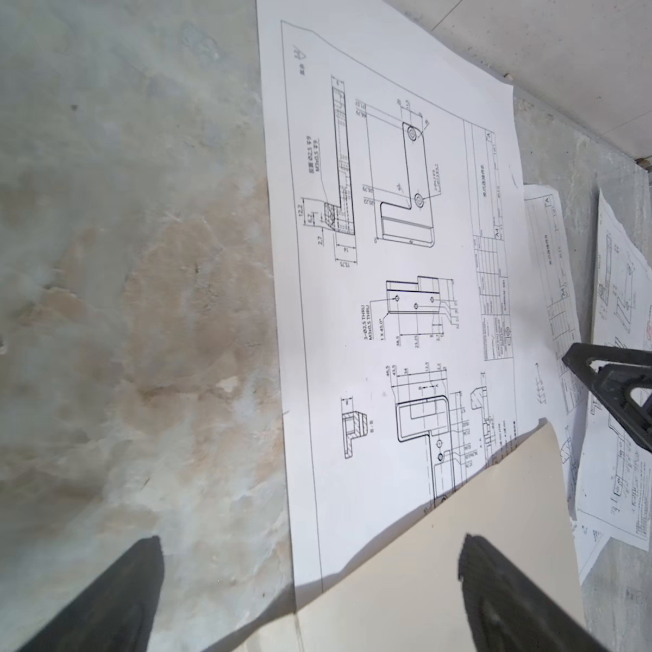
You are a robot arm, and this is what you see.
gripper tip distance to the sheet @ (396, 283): 0.14 metres
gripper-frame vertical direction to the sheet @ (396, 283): up
